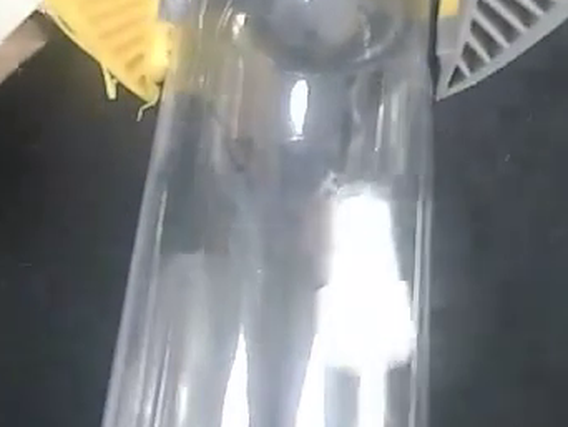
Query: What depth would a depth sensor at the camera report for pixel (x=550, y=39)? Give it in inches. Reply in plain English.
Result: Looking through the camera, pixel (x=550, y=39) is about 8.6 inches away.
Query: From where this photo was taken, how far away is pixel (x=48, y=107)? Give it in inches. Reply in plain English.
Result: Along the camera's viewing axis, pixel (x=48, y=107) is 8.5 inches out.
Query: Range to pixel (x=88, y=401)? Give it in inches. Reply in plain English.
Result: The distance from the camera to pixel (x=88, y=401) is 7.3 inches.
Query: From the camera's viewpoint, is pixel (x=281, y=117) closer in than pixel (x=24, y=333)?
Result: Yes.
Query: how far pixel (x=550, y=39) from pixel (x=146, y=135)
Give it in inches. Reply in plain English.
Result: Going straight from pixel (x=550, y=39) to pixel (x=146, y=135) covers 4.8 inches.
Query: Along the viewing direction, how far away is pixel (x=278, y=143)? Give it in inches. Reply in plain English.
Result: The picture puts pixel (x=278, y=143) at a depth of 4.3 inches.
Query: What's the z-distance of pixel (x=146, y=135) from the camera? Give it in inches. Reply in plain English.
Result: In camera coordinates, pixel (x=146, y=135) has a depth of 8.3 inches.
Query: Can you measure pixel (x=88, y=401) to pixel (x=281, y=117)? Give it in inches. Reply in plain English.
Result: A string stretched from pixel (x=88, y=401) to pixel (x=281, y=117) would measure 4.2 inches.
